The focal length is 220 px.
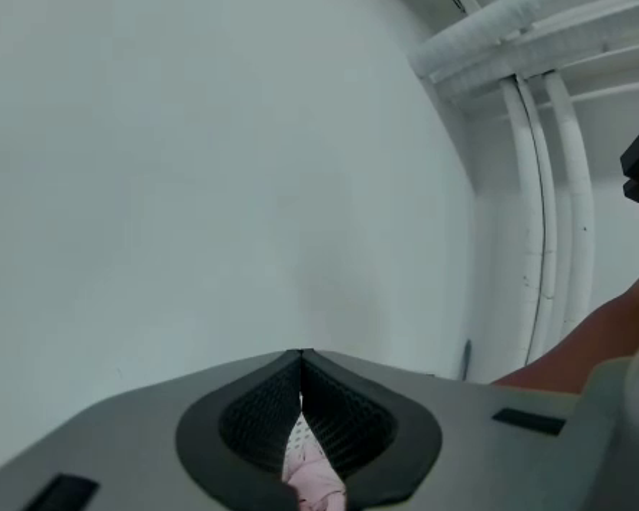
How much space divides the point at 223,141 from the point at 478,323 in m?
1.38

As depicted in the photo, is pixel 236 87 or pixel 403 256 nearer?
pixel 236 87

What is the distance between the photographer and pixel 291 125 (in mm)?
401

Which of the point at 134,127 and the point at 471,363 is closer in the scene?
the point at 134,127

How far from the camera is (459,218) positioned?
0.89 meters

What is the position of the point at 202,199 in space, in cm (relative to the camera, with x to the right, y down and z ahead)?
(-18.8, -8.9, 31.1)

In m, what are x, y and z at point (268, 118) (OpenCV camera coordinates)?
(-0.097, -0.268, 0.371)

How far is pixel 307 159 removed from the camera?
1.402ft

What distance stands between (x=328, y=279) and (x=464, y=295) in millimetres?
840

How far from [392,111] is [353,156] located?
0.30m

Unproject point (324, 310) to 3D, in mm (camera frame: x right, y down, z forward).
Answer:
(12, 121, 472)

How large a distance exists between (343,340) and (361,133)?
53.5 cm

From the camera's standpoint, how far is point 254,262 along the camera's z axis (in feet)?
1.21

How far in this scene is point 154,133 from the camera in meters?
0.26

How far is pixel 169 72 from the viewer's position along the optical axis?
0.827 ft

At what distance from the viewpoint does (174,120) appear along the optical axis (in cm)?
27.2

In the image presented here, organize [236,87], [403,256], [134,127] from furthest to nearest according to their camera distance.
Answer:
[403,256] > [236,87] > [134,127]

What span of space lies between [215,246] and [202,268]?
0.04 m

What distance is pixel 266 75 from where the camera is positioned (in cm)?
36.1

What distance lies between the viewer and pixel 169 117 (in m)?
0.27

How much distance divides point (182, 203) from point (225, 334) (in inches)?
9.01

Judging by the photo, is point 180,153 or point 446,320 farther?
point 446,320

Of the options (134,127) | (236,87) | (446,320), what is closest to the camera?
(134,127)
